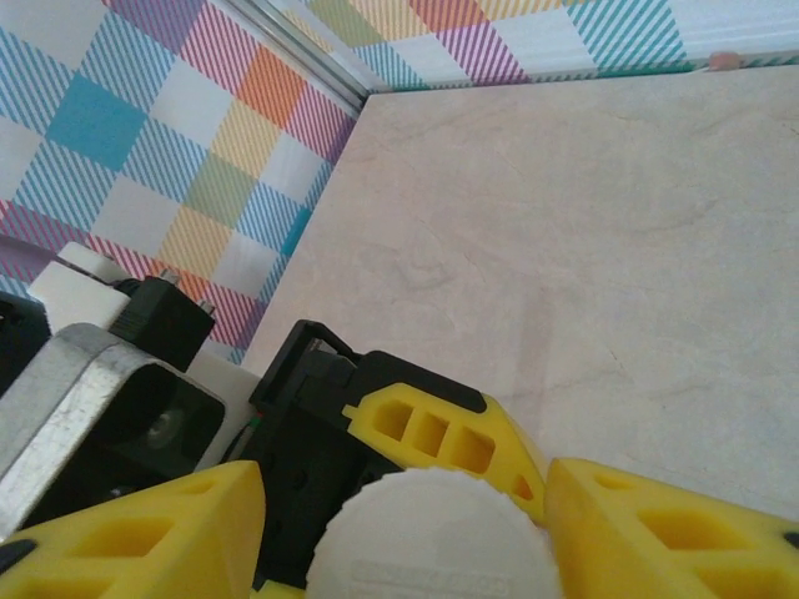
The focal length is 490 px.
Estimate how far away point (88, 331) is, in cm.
10.1
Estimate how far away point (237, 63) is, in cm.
69.9
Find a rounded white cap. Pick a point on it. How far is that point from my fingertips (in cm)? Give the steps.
Where the fingertips would meet: pixel (401, 486), depth ≈ 9.3 cm
Rounded white cap: pixel (422, 533), depth ≈ 7.8 cm
Forward = object depth − fingertip depth = 7.8 − 9.3 = -1.5 cm
Right of the fingertips ≈ 0.3 cm
Down from the fingertips ≈ 0.2 cm
Straight-line distance = √(forward² + right² + down²) = √((-1.5)² + 0.3² + 0.2²) = 1.5 cm
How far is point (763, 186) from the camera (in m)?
0.35
